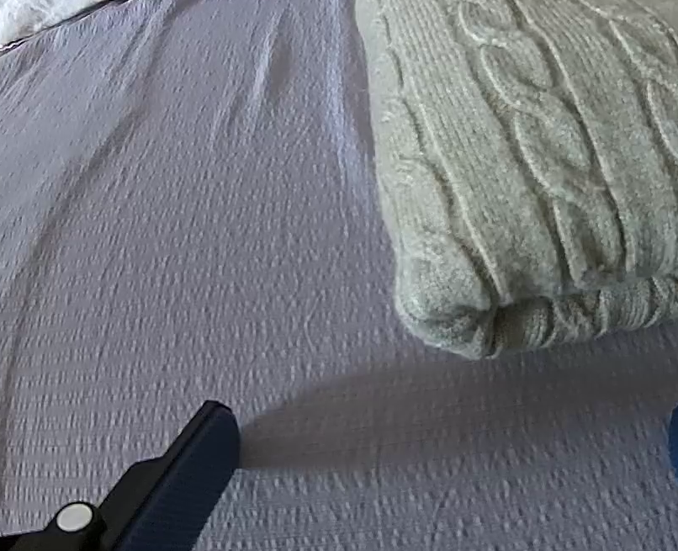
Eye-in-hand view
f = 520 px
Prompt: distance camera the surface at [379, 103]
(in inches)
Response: 4.5in

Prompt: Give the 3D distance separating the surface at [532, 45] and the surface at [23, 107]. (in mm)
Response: 275mm

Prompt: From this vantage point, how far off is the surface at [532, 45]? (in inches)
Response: 3.6in

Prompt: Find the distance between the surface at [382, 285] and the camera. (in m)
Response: 0.139m

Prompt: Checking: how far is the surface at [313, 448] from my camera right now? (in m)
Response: 0.117m

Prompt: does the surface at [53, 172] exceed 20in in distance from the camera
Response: No

